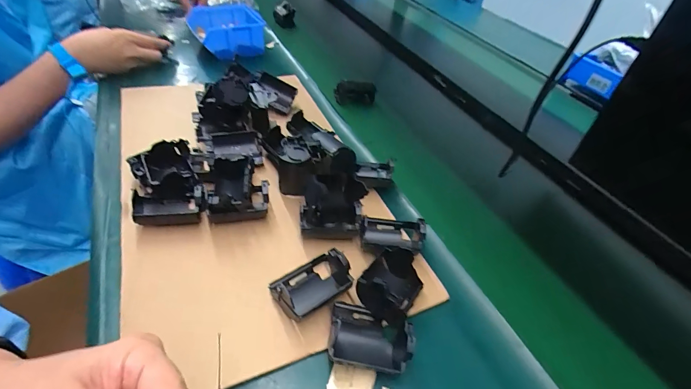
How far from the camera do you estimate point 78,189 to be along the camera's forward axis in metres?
0.680

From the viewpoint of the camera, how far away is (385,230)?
40.7 cm

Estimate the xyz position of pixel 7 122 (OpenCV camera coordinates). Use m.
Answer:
(-0.624, -0.134, 0.630)

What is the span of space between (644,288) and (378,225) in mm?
409

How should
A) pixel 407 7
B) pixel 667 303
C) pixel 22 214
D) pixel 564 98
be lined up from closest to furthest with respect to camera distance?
pixel 667 303 < pixel 22 214 < pixel 564 98 < pixel 407 7

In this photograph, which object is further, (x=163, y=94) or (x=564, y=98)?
(x=564, y=98)

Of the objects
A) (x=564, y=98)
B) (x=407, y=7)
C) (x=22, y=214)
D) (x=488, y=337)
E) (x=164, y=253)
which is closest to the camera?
(x=488, y=337)

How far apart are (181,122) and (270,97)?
24.8cm

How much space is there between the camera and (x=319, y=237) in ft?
1.274

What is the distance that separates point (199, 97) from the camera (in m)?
0.515

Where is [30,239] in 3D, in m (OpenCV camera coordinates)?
(-0.633, 0.091, 0.687)

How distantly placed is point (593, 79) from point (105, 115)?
3.426 ft

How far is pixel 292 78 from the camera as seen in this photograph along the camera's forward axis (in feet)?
2.170

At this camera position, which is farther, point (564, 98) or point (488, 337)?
point (564, 98)

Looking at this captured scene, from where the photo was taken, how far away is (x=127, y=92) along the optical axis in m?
0.606

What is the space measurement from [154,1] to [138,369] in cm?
100.8

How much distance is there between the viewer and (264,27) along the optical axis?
29.87 inches

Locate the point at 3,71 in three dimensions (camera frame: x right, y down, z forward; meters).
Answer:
(-0.569, -0.204, 0.568)

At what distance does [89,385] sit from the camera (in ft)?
0.521

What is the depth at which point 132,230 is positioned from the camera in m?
0.374

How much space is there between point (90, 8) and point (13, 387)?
1438mm

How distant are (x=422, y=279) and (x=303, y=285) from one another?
12.3 cm

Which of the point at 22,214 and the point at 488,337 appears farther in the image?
the point at 22,214
